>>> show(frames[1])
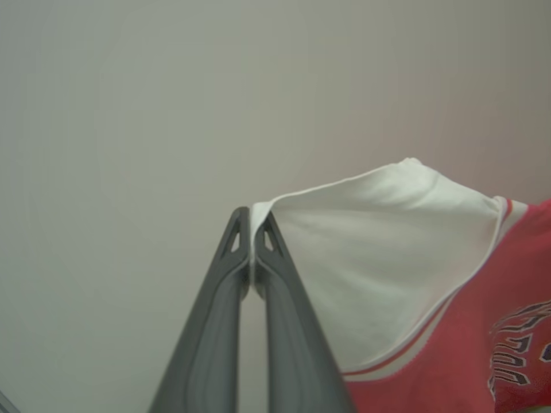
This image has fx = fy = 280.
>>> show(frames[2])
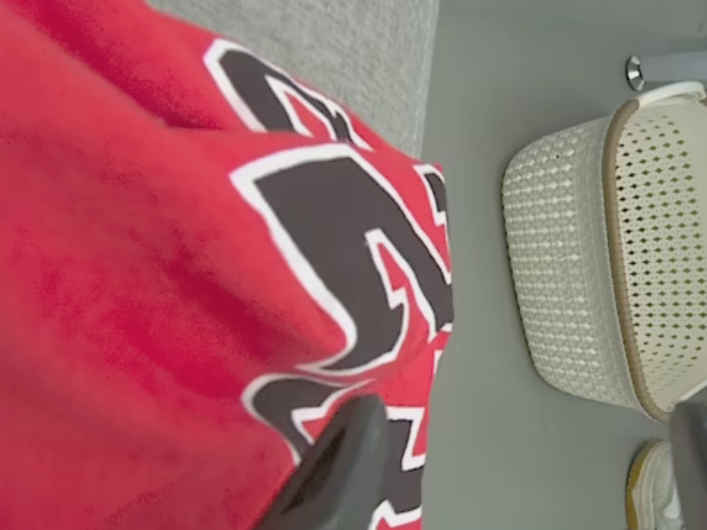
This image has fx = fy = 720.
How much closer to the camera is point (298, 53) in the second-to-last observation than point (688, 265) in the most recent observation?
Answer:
48.8 cm
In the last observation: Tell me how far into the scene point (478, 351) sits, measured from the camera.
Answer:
81.9 cm
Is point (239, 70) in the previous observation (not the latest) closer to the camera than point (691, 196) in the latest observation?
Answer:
yes
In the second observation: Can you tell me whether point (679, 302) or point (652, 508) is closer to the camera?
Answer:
point (679, 302)
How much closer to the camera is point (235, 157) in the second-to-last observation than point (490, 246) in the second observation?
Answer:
56.3 cm
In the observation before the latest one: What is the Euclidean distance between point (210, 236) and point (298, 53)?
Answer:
20.5 cm
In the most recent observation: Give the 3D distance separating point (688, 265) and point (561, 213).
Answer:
15.5 cm
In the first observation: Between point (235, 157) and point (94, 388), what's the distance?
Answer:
39.7 cm
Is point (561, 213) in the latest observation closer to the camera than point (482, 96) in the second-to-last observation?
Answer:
no
